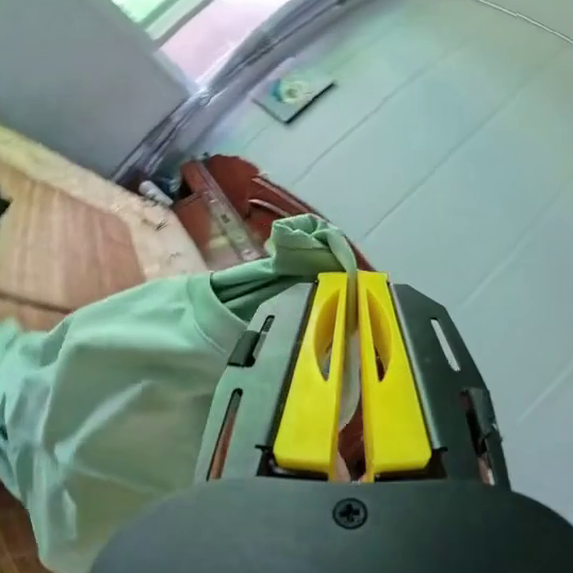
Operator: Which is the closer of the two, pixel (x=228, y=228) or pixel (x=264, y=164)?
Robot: Pixel (x=228, y=228).
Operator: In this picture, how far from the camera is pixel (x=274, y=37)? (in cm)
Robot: 242 centimetres.
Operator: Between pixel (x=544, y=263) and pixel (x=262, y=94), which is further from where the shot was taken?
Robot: Pixel (x=262, y=94).
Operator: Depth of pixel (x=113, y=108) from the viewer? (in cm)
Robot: 224 centimetres.
